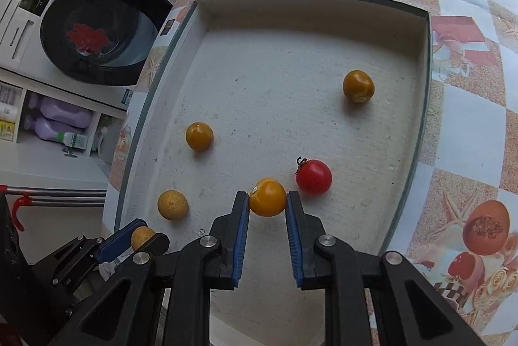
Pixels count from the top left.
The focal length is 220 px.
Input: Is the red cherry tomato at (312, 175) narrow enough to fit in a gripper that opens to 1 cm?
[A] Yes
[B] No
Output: [B]
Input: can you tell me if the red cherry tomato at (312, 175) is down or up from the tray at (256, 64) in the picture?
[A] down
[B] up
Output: [A]
